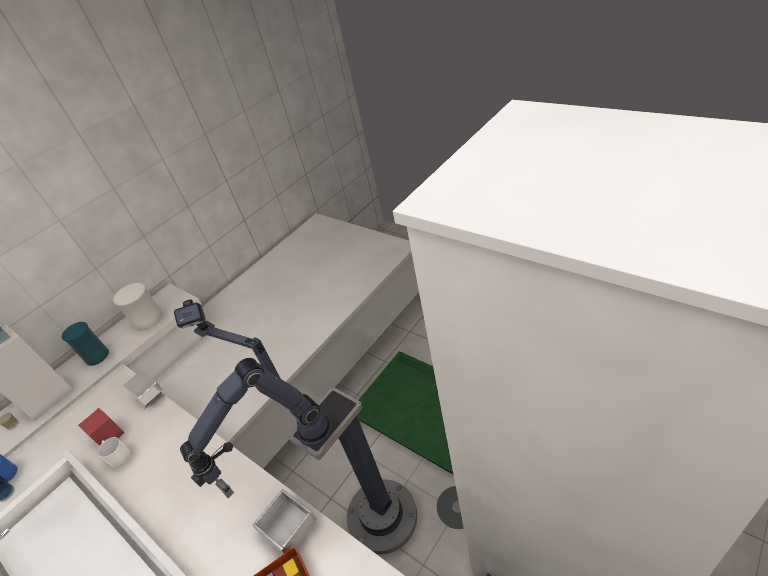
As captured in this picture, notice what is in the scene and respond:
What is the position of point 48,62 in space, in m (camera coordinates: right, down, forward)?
(-1.450, -0.975, 2.125)

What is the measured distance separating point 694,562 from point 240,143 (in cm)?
289.1

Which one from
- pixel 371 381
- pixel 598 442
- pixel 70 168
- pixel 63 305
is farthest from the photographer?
pixel 371 381

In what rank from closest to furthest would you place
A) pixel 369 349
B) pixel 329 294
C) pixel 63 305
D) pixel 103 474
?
pixel 103 474, pixel 63 305, pixel 329 294, pixel 369 349

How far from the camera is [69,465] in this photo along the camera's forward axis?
202.2 cm

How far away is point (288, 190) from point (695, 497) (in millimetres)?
2979

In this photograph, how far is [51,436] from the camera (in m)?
2.222

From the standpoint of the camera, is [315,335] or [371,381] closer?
[315,335]

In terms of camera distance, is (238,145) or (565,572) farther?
(238,145)

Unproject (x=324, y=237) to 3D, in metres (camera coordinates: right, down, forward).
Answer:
(-0.412, -0.350, 3.403)

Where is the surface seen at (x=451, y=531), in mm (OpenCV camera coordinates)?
(332, 1198, 2419)

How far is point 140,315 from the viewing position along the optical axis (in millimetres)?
2555

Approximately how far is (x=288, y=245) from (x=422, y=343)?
114.5 centimetres

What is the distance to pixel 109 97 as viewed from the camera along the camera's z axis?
7.729 feet

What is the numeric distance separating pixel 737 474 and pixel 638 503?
29.3 cm

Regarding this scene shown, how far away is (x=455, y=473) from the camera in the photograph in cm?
164.3

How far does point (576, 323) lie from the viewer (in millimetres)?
864

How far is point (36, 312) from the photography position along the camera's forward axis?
7.809 ft

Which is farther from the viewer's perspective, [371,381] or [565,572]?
[371,381]

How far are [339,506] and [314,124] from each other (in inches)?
96.90

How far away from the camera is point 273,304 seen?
2981 mm

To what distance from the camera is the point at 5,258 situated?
7.260 ft

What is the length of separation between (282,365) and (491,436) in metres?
1.524
